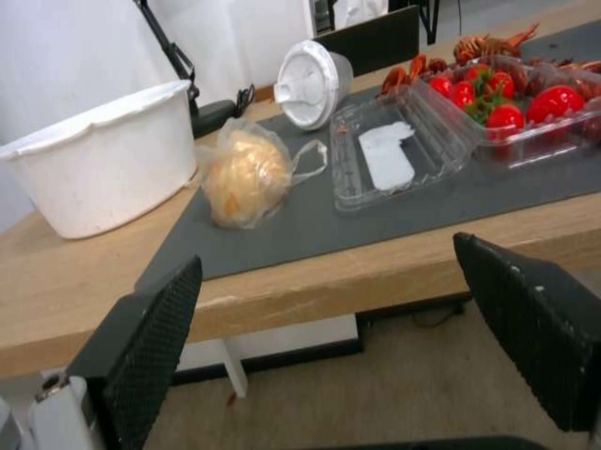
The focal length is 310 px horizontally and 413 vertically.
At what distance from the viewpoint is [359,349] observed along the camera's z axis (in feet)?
3.833

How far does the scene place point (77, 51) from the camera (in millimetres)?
790

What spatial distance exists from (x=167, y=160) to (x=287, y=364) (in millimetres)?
956

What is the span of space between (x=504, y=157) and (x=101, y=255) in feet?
1.259

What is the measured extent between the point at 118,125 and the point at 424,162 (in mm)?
309

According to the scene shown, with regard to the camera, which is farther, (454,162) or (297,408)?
(297,408)

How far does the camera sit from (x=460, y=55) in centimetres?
43.4

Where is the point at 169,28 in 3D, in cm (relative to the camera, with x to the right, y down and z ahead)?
(-33.1, -38.5, 76.6)

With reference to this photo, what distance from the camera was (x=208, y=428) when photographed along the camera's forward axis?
3.610ft

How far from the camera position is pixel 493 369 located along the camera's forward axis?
99.1 cm

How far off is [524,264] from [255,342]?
46.49 inches

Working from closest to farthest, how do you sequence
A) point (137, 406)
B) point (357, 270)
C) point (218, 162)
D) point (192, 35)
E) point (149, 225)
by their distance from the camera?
point (137, 406) < point (357, 270) < point (218, 162) < point (149, 225) < point (192, 35)

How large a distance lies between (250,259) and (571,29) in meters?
0.585

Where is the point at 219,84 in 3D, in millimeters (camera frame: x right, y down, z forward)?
(-215, -291, 808)

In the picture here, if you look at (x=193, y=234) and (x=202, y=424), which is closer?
(x=193, y=234)

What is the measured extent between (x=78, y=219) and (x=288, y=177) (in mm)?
255

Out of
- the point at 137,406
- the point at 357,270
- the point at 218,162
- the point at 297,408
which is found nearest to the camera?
the point at 137,406

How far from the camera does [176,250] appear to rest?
0.282 m

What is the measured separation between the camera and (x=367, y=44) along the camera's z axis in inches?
25.79

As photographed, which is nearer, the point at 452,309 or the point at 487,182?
the point at 487,182

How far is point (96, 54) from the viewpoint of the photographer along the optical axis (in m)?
0.791

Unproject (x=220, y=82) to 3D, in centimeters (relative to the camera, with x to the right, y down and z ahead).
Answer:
(-21.1, -29.5, 80.5)

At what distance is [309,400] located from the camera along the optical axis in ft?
3.520
